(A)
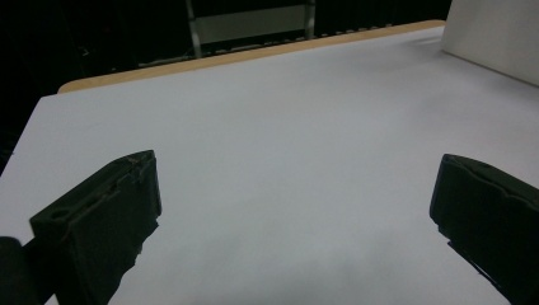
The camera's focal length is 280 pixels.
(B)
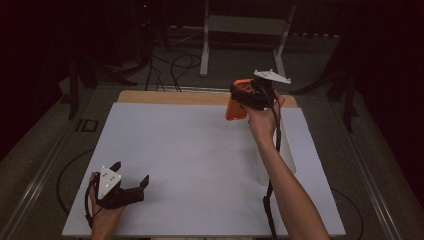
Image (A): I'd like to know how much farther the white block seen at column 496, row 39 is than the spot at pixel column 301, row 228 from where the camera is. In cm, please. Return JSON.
{"result_cm": 16.7}
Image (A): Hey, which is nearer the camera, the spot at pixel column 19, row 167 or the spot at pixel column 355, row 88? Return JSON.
{"result": "spot at pixel column 19, row 167"}
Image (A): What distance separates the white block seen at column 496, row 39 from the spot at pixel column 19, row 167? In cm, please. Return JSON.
{"result_cm": 55.7}
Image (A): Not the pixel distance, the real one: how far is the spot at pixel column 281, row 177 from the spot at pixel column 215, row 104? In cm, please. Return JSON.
{"result_cm": 14.3}
